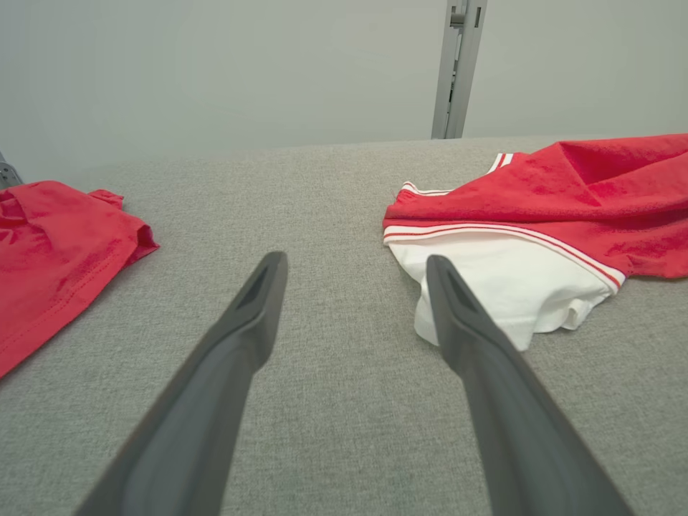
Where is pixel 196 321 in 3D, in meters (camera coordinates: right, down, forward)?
(-0.091, 0.039, 0.215)

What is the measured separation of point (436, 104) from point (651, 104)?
1.674 feet

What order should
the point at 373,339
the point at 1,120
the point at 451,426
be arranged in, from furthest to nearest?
the point at 1,120
the point at 373,339
the point at 451,426

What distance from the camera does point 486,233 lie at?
235 mm

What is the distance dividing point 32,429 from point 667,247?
406 mm

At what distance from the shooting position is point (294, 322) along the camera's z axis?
8.41 inches

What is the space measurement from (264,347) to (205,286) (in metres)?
0.169

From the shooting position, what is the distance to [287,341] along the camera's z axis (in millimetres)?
204

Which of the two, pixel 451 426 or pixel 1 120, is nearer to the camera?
pixel 451 426

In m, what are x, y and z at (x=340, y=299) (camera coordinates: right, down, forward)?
(-0.002, 0.026, 0.225)

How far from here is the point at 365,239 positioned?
0.271 meters

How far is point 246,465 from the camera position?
160 mm

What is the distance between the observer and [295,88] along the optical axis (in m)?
0.712

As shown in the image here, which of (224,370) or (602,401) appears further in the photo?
(602,401)

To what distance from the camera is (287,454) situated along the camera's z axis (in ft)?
0.536

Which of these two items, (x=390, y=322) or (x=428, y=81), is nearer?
(x=390, y=322)

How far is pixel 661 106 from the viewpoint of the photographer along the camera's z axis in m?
0.770

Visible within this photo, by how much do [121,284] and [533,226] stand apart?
0.292 m

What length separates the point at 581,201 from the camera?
0.857ft

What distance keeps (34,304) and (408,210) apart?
25.5cm

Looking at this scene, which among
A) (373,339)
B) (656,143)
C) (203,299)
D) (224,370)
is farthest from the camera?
(656,143)

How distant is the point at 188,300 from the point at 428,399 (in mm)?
159

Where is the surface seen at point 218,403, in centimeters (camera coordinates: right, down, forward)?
(-2.3, 2.7, 6.5)
